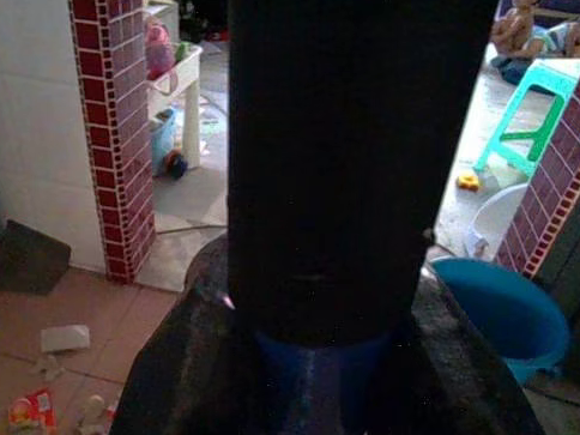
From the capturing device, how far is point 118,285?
45.18 inches

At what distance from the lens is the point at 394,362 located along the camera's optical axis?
6.8cm

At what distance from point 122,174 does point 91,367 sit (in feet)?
1.307

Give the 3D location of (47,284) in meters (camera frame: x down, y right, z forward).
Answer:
(0.157, -0.567, 1.110)

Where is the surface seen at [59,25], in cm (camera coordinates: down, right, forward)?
(-34.6, -41.5, 86.4)

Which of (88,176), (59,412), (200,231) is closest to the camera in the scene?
(59,412)

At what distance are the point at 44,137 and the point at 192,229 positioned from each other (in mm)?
482

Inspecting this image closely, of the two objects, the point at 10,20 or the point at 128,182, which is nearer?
the point at 10,20

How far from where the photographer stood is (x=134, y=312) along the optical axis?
108.7cm

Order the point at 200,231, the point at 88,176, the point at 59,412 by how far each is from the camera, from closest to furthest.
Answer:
the point at 59,412 < the point at 88,176 < the point at 200,231

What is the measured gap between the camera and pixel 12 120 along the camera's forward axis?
0.992 meters

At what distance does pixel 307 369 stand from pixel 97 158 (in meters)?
1.015

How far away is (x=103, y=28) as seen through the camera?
84.7cm

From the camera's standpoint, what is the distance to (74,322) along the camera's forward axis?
1.040 metres

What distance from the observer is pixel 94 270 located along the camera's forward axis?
1.176m

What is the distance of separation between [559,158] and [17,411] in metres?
1.128

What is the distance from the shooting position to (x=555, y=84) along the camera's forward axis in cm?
157.7

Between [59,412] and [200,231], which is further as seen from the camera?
[200,231]

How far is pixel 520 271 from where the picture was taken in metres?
1.031

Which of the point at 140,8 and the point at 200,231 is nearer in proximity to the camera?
the point at 140,8

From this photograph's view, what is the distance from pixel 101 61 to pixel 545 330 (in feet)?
3.102

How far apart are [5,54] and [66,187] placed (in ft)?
0.949

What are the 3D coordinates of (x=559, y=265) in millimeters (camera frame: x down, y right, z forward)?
(94, 526, 992)
